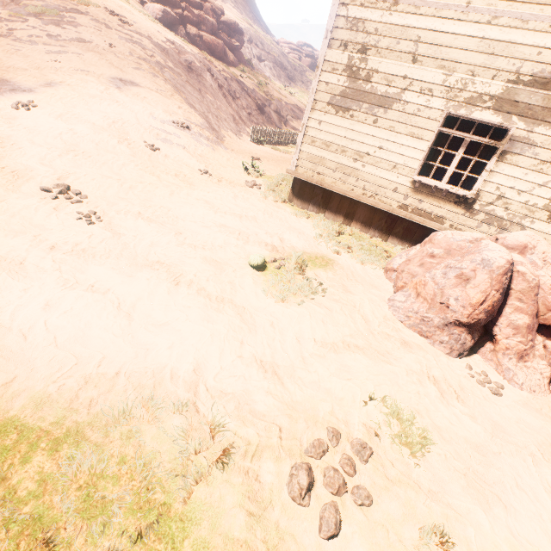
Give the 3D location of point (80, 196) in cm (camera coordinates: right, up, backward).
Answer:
(-402, 162, -568)

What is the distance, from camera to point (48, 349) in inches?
112

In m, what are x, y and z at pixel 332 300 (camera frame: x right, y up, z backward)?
(1.02, -0.45, -4.89)

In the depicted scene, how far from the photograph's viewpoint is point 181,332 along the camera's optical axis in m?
3.47

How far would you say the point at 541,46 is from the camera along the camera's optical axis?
5.16 m

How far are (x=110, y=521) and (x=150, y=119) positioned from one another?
12.1 meters

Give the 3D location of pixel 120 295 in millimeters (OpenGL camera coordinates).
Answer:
(-2105, -276, -3752)

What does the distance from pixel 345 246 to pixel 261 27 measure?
74760mm

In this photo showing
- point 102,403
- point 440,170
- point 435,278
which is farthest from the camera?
point 440,170

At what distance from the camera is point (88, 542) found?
1.80 metres

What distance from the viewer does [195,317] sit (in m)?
3.73

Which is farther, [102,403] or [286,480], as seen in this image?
[102,403]

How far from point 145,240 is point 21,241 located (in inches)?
66.5

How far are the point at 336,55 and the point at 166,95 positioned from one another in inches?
366

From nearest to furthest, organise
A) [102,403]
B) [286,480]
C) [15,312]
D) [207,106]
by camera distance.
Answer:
[286,480] < [102,403] < [15,312] < [207,106]

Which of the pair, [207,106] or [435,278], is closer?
[435,278]

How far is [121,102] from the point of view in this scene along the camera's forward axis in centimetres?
1045

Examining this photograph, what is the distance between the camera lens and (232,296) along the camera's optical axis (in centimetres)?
431

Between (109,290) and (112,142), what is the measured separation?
6.77 metres

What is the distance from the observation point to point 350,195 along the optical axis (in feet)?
25.4

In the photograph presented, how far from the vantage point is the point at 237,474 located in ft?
7.61

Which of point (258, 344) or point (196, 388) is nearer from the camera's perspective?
point (196, 388)

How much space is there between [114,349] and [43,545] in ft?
5.22
